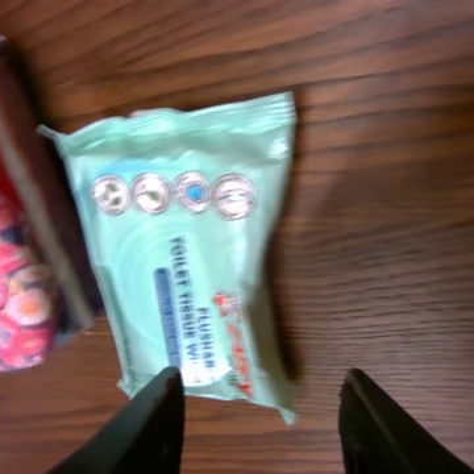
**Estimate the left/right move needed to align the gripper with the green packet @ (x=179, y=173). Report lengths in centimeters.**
Maybe 2.5 centimeters to the left.

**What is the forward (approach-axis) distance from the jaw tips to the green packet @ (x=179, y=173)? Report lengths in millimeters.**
Around 57 millimeters to go.

